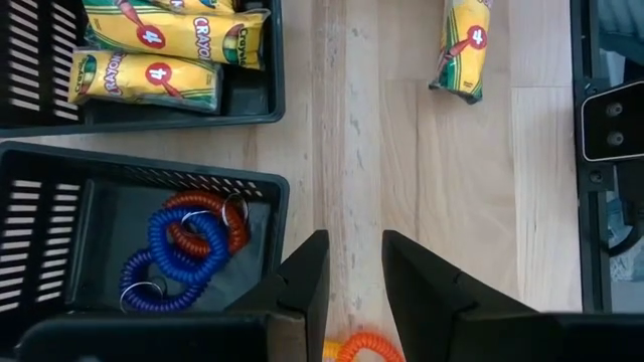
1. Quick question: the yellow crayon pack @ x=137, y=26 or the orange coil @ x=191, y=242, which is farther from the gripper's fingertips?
The yellow crayon pack.
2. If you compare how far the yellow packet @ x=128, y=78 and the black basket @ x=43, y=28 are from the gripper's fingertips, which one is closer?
The yellow packet.
